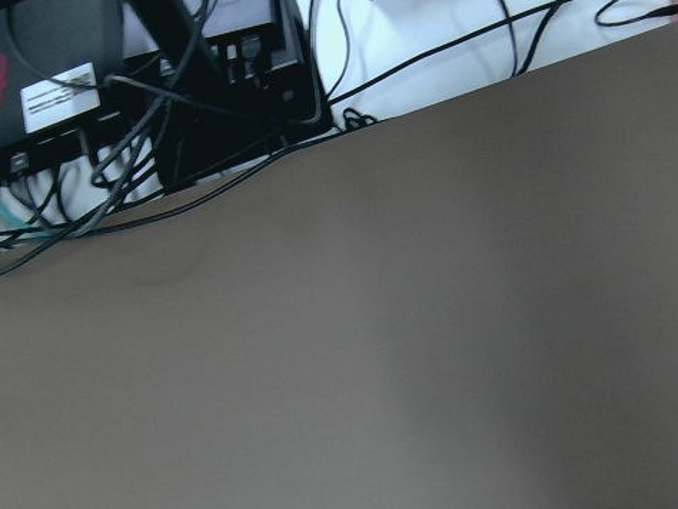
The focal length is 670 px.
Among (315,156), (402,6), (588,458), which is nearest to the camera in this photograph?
(588,458)

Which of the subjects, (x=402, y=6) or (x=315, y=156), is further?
(x=402, y=6)

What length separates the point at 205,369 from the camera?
0.50 metres

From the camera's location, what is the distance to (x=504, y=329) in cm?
45.3

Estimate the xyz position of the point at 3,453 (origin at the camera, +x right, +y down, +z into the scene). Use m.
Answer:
(-0.258, 0.154, 0.511)

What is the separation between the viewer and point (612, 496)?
38.8 cm

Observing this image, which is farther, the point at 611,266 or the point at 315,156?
the point at 315,156

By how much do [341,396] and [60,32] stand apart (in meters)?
0.47

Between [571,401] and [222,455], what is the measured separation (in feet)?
0.79

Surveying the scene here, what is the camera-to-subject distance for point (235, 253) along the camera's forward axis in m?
0.54

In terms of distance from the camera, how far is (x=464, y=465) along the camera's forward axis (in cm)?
41.9

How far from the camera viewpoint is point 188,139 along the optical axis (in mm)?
618

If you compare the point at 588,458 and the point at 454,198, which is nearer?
the point at 588,458

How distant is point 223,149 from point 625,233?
1.159 ft

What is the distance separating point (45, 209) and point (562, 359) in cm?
51.0

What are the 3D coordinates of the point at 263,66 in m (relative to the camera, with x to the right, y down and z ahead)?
(-0.064, -0.160, 0.578)

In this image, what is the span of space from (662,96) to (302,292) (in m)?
0.30

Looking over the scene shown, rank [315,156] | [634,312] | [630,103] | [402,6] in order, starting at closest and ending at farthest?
[634,312]
[630,103]
[315,156]
[402,6]

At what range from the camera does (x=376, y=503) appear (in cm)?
42.3

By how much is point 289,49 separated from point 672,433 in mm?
418

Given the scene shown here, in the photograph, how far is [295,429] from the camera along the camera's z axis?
18.11 inches

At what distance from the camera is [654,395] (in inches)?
16.07

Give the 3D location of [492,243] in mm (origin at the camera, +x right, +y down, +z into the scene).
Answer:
(112, -8, 485)
